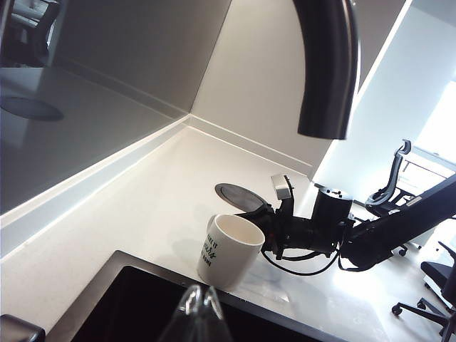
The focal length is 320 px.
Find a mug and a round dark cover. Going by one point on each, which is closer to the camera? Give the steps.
Mug: at (229, 251), depth ≈ 46.6 cm
Round dark cover: at (239, 194), depth ≈ 88.1 cm
Depths: 46.6 < 88.1
Answer: mug
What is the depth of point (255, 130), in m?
1.33
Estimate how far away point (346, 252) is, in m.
0.57
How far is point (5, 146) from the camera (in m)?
0.36
